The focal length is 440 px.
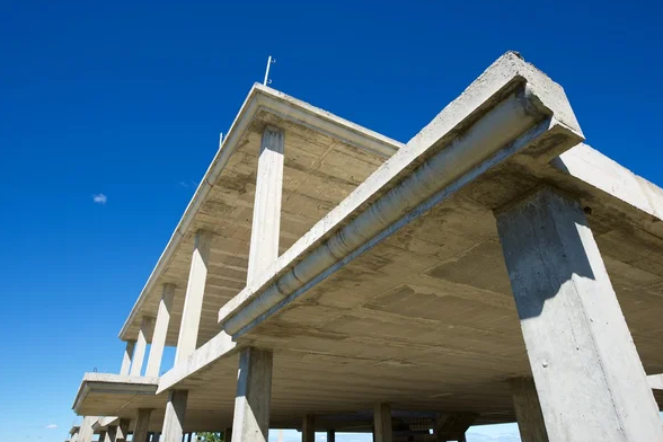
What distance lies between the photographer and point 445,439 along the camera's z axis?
67.7 feet

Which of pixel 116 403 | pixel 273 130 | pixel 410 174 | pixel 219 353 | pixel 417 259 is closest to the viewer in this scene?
pixel 410 174

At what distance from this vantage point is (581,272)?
9.40ft

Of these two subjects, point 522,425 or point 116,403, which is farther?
point 116,403

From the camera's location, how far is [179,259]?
612 inches

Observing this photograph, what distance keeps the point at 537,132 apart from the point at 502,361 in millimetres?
7610

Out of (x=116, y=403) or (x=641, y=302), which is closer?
(x=641, y=302)

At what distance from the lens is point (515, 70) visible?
2616mm

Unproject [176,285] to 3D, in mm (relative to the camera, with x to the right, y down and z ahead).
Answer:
(-6374, 2666, 17945)

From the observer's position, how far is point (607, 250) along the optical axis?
427 cm

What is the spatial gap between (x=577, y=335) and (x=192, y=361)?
8.51 m

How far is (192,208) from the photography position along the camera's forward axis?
12.6 metres

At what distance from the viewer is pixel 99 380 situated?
12482 millimetres

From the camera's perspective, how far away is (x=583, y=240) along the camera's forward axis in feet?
10.1

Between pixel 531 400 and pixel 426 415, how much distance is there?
11313 millimetres

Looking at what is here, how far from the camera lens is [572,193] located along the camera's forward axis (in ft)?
10.9

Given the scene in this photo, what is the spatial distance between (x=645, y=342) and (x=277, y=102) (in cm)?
853

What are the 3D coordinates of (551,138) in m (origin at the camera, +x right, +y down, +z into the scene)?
(1.38, -0.52, 2.73)

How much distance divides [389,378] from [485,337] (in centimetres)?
421

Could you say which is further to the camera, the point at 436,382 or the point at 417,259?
the point at 436,382

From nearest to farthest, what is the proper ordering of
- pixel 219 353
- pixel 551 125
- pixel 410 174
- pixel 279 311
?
pixel 551 125 < pixel 410 174 < pixel 279 311 < pixel 219 353

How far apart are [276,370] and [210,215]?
533cm

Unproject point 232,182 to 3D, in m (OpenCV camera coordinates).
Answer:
(-2.63, -1.04, 11.62)
